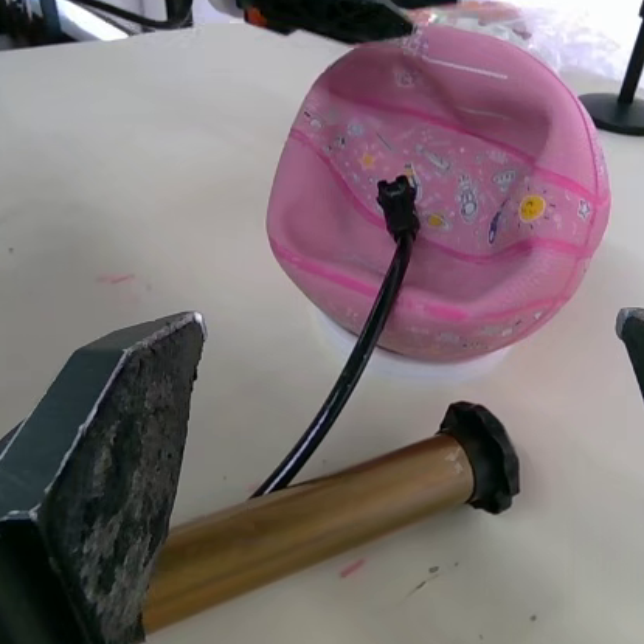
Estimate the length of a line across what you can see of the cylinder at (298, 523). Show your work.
Actual size ≈ 2.8 cm
Opposite edges: (284, 488), (314, 563)
Apparent size = √((314 − 284)² + (563 − 488)²) = 81 px
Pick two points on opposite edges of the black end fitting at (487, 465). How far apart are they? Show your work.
Actual size ≈ 4.5 cm
Opposite edges: (461, 402), (506, 510)
Apparent size = √((506 − 461)² + (510 − 402)²) = 117 px
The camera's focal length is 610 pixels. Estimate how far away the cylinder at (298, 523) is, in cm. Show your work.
Depth = focal length × actual size / apparent size = 610 × 2.8 / 81 = 21.1 cm
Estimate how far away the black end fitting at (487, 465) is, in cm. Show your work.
Depth = focal length × actual size / apparent size = 610 × 4.5 / 117 = 23.5 cm
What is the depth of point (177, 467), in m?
0.091
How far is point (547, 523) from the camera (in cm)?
24.7
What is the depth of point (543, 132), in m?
0.262
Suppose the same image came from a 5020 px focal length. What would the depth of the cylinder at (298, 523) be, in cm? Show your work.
Depth = focal length × actual size / apparent size = 5020 × 2.8 / 81 = 173.5 cm
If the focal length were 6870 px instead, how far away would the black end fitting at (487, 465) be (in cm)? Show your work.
Depth = focal length × actual size / apparent size = 6870 × 4.5 / 117 = 264.2 cm
